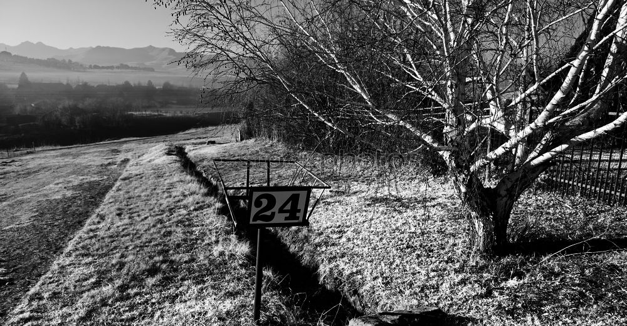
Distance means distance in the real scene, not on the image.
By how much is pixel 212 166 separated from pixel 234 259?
1234 cm

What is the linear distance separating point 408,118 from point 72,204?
13954 mm

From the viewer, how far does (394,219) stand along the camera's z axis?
26.2 feet

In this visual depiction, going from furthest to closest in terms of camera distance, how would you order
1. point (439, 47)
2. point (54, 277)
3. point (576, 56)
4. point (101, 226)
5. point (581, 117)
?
point (101, 226), point (54, 277), point (439, 47), point (581, 117), point (576, 56)

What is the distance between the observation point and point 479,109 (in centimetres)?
363

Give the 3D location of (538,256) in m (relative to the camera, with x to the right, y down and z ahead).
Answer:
(3.38, 1.41, 5.37)

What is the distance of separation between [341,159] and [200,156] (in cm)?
1632

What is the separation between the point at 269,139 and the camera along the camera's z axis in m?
25.9

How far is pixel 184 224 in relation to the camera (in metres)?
10.1

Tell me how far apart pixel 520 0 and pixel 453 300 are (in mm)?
4103

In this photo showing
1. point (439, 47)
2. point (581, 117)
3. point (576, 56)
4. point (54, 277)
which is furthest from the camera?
point (54, 277)

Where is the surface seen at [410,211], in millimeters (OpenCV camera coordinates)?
(2234, 1121, 8203)

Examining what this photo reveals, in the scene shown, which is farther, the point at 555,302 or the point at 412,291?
the point at 412,291

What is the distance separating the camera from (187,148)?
105 ft

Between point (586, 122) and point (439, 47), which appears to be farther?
point (439, 47)

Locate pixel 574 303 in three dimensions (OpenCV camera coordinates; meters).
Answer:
(3.10, 1.67, 4.26)

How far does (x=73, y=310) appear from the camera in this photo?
578cm

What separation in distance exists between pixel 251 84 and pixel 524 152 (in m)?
3.91

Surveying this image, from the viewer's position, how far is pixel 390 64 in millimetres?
5871

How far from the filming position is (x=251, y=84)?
556cm

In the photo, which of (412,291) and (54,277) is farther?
(54,277)

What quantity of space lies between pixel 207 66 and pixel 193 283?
3.94 meters

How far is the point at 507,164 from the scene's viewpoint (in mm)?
5160
